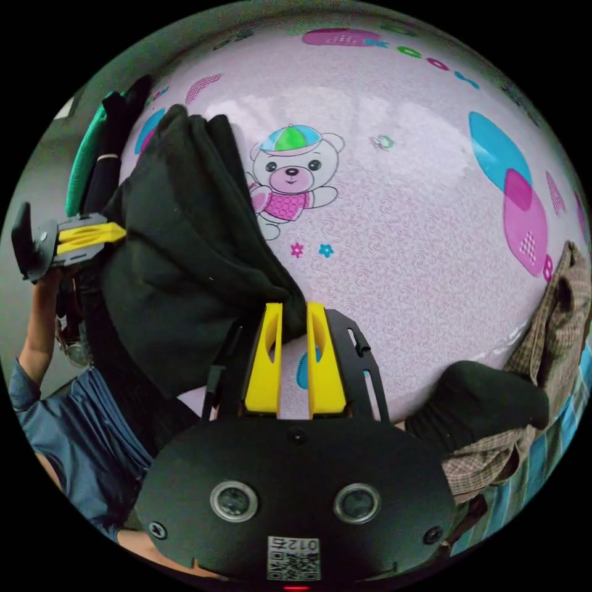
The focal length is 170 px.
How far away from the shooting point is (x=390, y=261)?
5.83 inches

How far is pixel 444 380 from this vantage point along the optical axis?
149 mm

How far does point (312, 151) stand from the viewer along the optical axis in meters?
0.136

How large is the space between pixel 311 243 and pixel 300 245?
0.012 metres

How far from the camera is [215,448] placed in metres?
0.038

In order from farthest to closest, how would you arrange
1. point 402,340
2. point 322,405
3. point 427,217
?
point 402,340 → point 427,217 → point 322,405

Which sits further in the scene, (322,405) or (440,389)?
(440,389)

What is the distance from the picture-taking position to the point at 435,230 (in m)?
0.126

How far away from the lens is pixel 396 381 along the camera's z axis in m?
0.179

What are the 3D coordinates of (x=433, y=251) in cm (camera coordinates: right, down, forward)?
(13.2, -4.8, 13.2)

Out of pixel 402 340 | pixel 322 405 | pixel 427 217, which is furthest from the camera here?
pixel 402 340

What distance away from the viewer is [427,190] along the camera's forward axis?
0.116 metres

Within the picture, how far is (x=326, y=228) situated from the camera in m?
0.157

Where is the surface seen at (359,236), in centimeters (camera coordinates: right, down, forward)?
(5.8, -6.1, 15.0)

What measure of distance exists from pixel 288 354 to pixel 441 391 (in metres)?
0.194

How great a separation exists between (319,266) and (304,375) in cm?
13.9

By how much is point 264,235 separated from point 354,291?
0.367 ft

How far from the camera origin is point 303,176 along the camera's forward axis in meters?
0.148

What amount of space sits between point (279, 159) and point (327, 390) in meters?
0.208

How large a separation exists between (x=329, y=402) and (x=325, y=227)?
0.148 metres

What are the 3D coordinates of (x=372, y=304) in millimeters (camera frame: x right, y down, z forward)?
(76, 4, 164)

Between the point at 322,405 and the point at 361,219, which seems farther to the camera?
the point at 361,219
